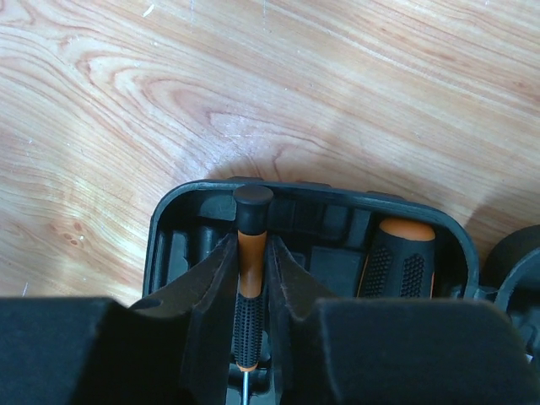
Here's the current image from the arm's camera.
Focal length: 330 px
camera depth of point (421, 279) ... 0.134 meters.
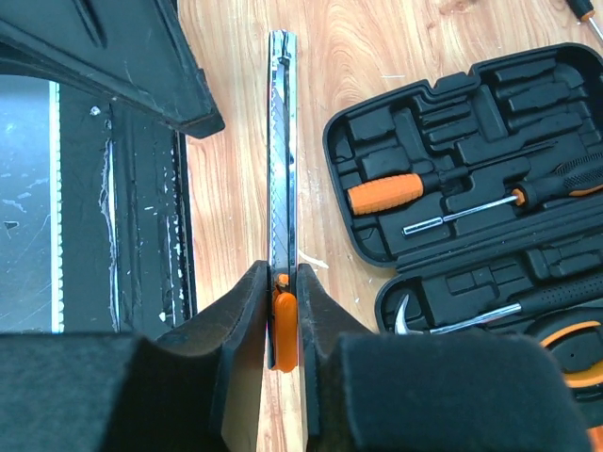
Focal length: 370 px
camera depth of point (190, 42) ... 0.384 meters.
